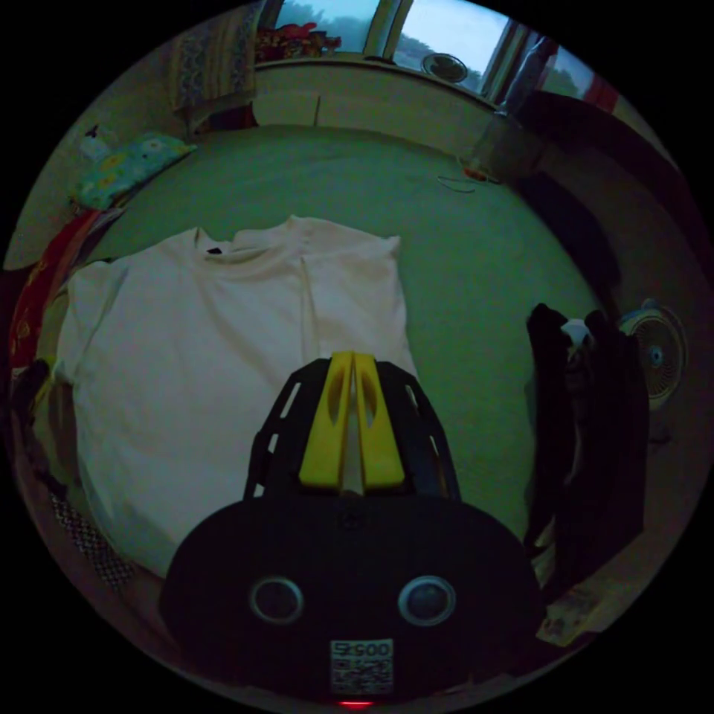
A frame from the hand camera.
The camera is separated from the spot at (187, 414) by 23.5 centimeters.
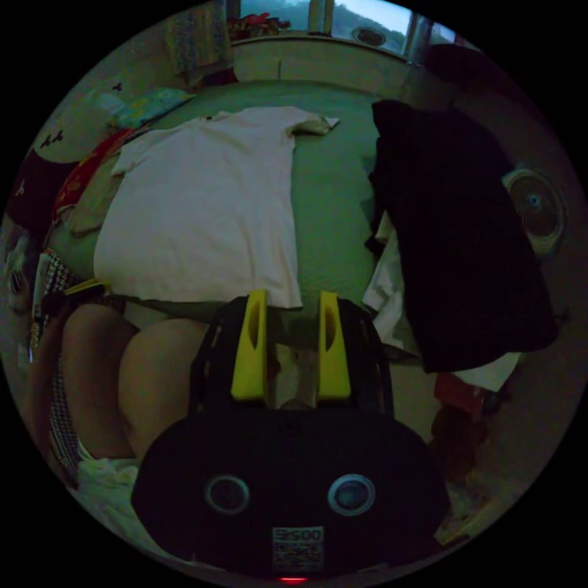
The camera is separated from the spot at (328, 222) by 33.0 centimeters.
